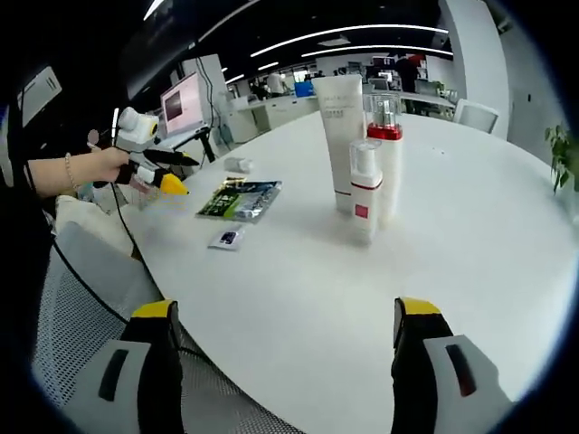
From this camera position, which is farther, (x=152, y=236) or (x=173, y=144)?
(x=173, y=144)

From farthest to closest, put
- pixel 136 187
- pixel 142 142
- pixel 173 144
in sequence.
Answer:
pixel 173 144, pixel 136 187, pixel 142 142

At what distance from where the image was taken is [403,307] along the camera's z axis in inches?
3.06

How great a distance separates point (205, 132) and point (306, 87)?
92.27 inches

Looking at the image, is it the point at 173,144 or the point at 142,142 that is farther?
the point at 173,144

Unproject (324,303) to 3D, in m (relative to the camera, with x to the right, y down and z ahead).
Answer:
(0.039, 0.086, 0.176)

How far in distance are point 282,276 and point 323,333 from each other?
0.273ft

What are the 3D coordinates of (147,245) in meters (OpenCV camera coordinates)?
(-0.298, 0.060, 0.331)

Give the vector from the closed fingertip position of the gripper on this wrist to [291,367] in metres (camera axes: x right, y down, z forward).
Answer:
(-0.006, 0.076, 0.003)

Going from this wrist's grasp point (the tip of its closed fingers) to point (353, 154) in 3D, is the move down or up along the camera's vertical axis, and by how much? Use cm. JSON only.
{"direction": "up", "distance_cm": 11.5}

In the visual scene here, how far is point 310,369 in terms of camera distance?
12.6 centimetres

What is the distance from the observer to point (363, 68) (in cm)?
366.9

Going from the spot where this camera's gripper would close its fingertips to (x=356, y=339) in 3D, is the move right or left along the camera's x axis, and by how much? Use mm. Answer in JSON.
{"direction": "right", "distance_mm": 53}

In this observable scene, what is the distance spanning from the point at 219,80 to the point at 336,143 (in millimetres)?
4877

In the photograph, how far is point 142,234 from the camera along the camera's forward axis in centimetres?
37.2

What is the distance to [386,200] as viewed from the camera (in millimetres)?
207

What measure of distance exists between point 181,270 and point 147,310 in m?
0.200

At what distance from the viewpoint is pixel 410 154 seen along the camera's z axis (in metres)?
0.385

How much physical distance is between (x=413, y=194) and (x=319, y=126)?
22.76 inches

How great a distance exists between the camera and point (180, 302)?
0.208 m

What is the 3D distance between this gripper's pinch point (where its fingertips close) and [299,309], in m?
0.061

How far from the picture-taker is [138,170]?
247mm

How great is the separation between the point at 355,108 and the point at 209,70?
16.306 ft

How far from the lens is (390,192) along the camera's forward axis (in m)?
0.198

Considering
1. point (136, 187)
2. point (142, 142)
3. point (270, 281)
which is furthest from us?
point (136, 187)

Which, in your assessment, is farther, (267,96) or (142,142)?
(267,96)

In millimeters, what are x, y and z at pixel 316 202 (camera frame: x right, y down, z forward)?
(50, -26, 313)
